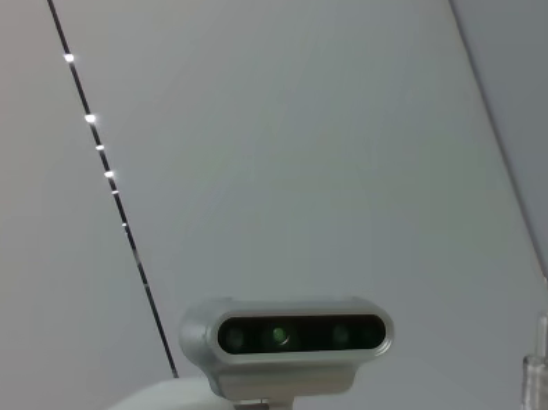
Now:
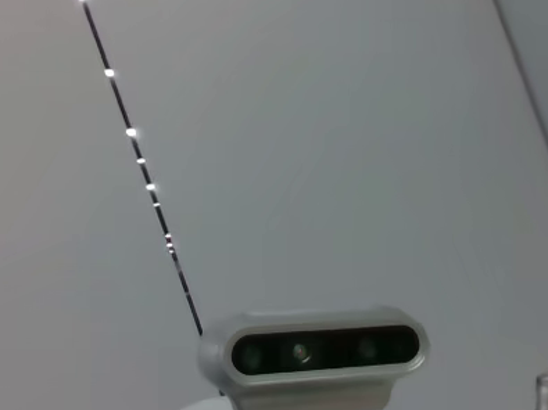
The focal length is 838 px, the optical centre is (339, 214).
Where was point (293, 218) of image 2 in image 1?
[251, 210]
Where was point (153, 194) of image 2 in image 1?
[111, 181]
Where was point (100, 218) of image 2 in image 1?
[57, 205]
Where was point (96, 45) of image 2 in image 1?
[56, 28]
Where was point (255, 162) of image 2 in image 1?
[215, 154]
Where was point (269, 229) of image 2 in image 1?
[227, 220]
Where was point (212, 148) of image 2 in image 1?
[172, 139]
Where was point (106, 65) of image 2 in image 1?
[65, 50]
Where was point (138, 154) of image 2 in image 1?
[97, 141]
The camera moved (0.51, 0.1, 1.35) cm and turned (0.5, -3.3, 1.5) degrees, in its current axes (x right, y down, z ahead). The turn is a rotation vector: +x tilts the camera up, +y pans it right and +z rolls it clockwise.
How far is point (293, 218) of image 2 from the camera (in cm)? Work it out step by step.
In image 1: (251, 210)
Lens distortion: small
Corrected for the turn = (251, 210) rotated by (-0.5, 3.3, -1.5) degrees = (300, 219)
Disparity in x = 300 - 293 = 7 px, too small to triangulate
Estimated depth ~ 81.4 cm
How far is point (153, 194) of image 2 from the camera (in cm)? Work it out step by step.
In image 1: (111, 181)
Lens distortion: small
Corrected for the turn = (111, 181) rotated by (-0.5, 3.3, -1.5) degrees = (161, 194)
Disparity in x = 161 - 153 = 8 px, too small to triangulate
Estimated depth ~ 78.5 cm
